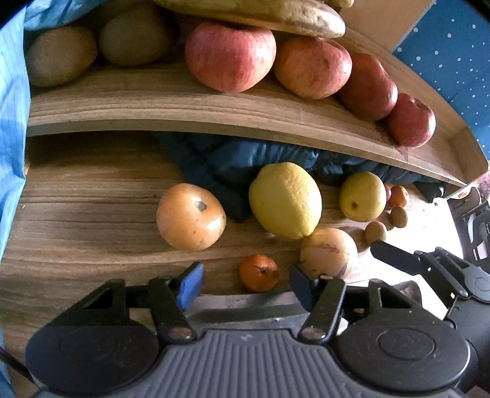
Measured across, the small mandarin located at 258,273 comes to 2.9 centimeters.
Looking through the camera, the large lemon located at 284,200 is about 15.7 centimeters away.
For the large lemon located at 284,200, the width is 6.0 centimeters.
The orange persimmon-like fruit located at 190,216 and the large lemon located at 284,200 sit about 6.6 centimeters from each other.
